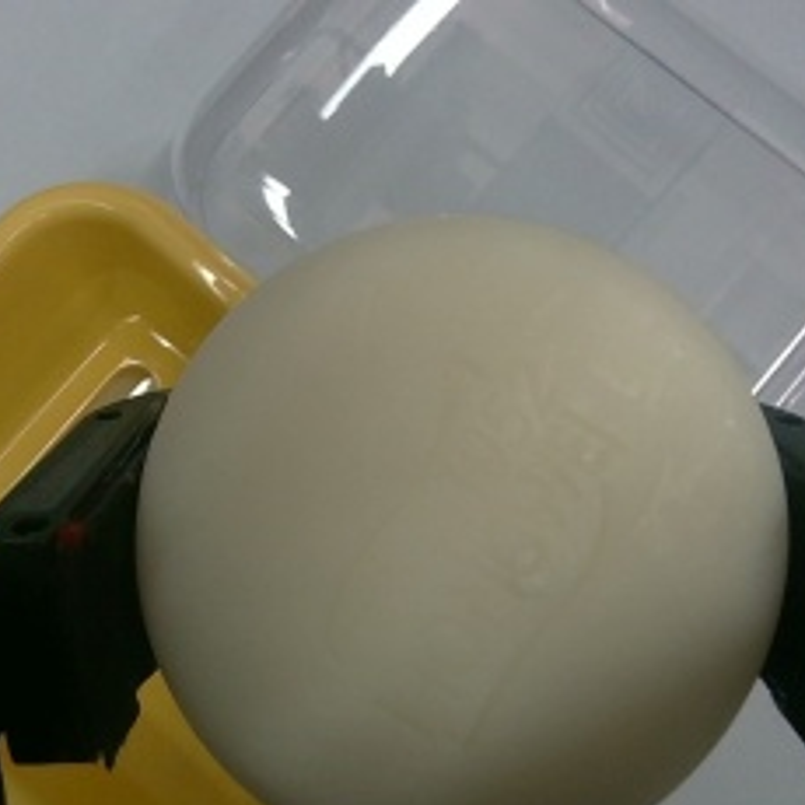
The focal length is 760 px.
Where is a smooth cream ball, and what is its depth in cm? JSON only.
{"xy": [463, 537], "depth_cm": 6.6}
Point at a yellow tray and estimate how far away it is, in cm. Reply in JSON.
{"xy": [64, 320], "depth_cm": 14.8}
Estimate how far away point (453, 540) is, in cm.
6.6
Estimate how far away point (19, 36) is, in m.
0.174
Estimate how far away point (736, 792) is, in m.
0.152
